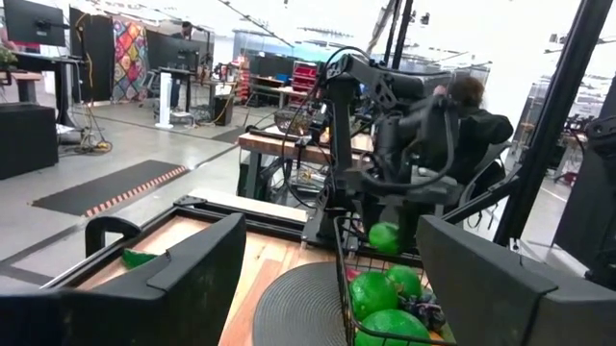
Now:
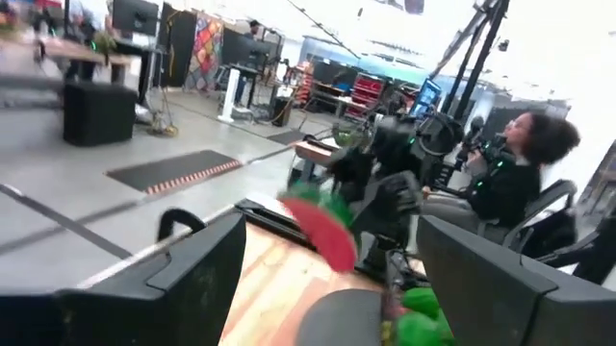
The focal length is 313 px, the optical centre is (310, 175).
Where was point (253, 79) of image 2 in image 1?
[187, 80]
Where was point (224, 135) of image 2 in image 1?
[165, 143]
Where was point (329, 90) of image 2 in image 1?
[269, 83]
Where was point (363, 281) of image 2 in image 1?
[317, 254]
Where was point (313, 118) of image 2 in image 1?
[256, 113]
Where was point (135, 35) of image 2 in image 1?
[42, 48]
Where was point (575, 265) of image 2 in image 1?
[507, 198]
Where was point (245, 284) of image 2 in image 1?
hidden
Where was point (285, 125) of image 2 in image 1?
[228, 123]
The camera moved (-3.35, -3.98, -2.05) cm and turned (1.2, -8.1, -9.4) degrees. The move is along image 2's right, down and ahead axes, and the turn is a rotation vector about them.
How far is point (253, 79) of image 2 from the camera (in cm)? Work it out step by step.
Match in image 1: (187, 80)
Lens distortion: small
Without the rotation = (187, 80) rotated by (-1.2, 8.1, 9.4) degrees = (252, 76)
Parallax in y = 76 - 79 = -3 px, too small to triangulate
Depth ≈ 557.7 cm
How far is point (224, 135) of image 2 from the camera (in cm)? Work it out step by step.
Match in image 1: (165, 143)
Lens distortion: small
Without the rotation = (165, 143) rotated by (-1.2, 8.1, 9.4) degrees = (222, 133)
Parallax in x = 222 - 224 = -2 px, too small to triangulate
Depth ≈ 478.9 cm
